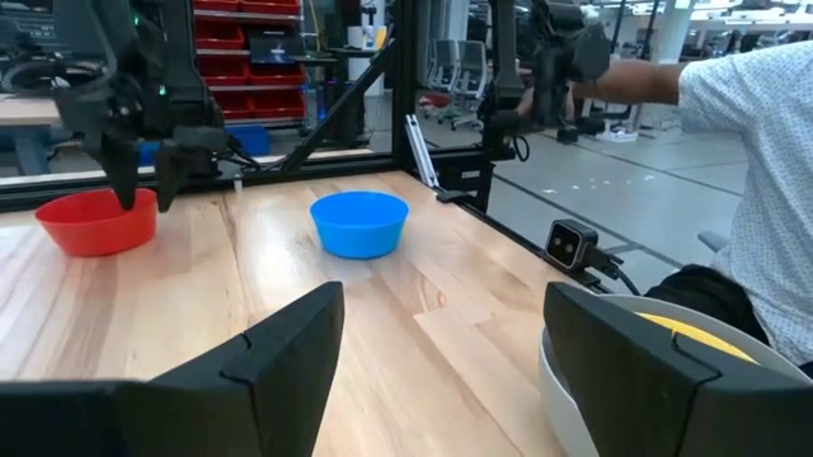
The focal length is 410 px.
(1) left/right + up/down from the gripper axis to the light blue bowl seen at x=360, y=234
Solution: You'd move 7cm left and 11cm down.
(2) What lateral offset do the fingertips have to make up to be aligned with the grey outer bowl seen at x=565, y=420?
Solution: Roughly 8cm right.
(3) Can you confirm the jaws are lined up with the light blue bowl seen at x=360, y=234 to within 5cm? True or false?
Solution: false
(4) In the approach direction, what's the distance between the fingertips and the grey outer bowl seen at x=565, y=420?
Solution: I'd say 9cm.
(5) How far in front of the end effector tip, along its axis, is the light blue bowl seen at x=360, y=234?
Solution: 34cm or so.
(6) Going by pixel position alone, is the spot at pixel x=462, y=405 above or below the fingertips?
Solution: The spot at pixel x=462, y=405 appears below the fingertips in the camera image.
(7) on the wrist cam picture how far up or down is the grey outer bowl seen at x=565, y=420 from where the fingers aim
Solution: 13cm down in the tool frame.
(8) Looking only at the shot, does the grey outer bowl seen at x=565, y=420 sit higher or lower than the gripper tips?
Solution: The grey outer bowl seen at x=565, y=420 is lower in the shot.
